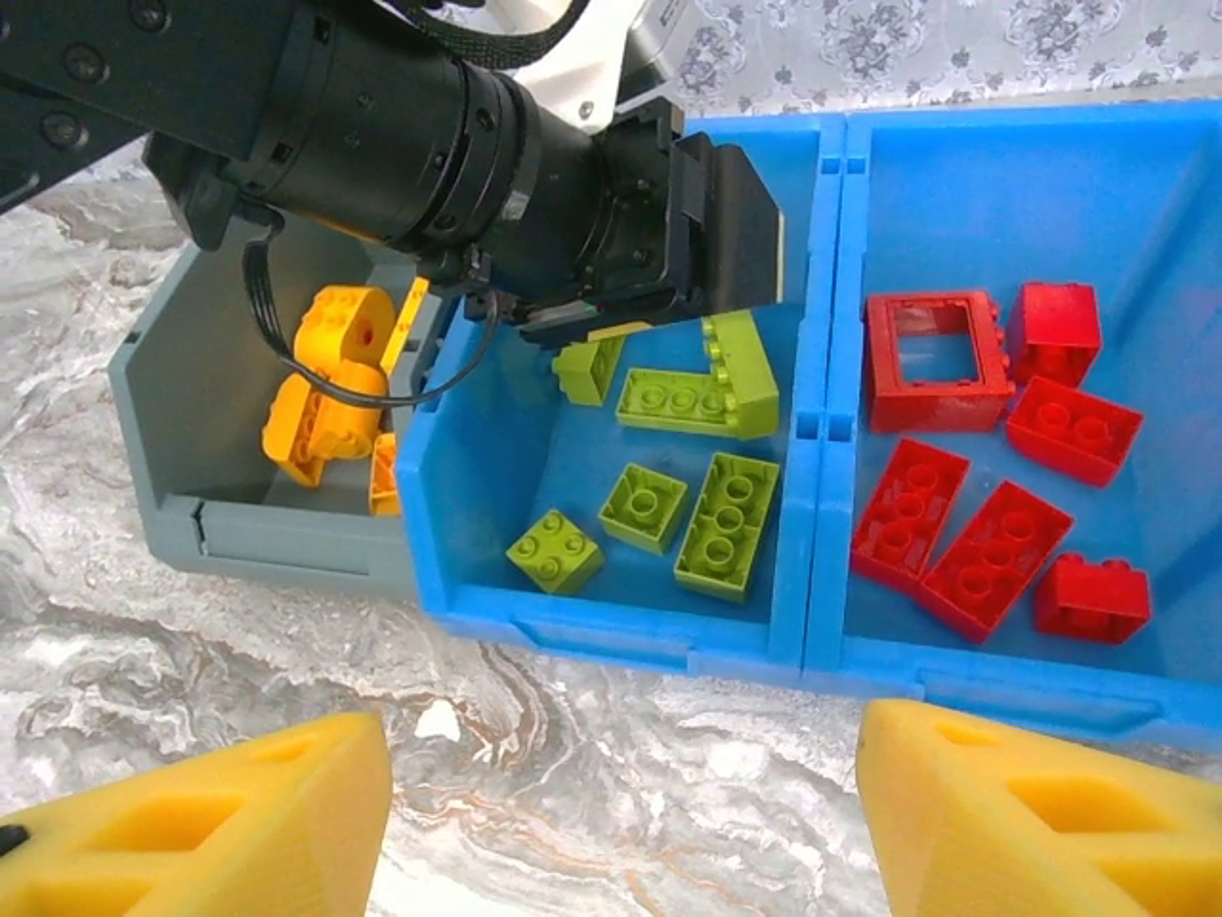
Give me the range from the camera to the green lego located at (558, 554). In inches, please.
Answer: 13
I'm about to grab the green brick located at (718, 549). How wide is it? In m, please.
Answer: 0.03
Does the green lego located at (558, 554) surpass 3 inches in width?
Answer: no
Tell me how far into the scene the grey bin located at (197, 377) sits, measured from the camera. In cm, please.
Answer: 36
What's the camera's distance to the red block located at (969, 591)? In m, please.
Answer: 0.31
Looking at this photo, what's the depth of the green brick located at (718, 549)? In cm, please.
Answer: 33
